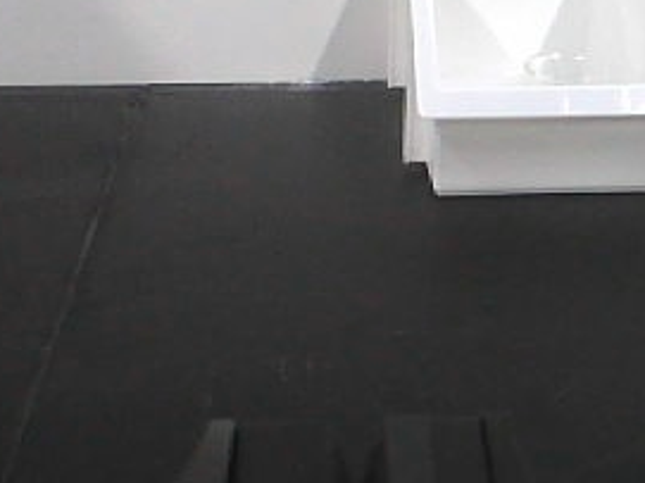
Quick check: how far is the spot at pixel (460,212) from the spot at pixel (141,310)?
A: 6 cm
B: 4 cm
C: 11 cm
D: 18 cm
Answer: D
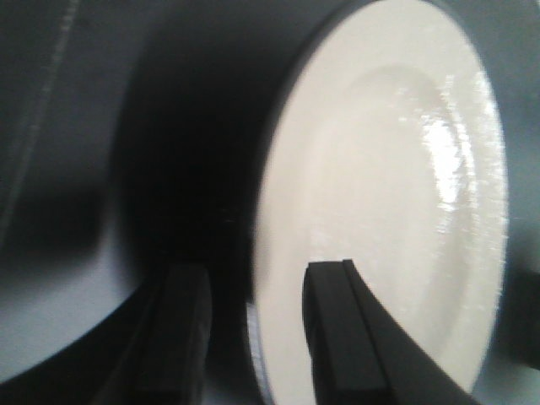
Quick check: how far is the spot at pixel (428,164) from the spot at pixel (334,142)?
A: 8 cm
B: 4 cm
C: 1 cm
D: 2 cm
Answer: A
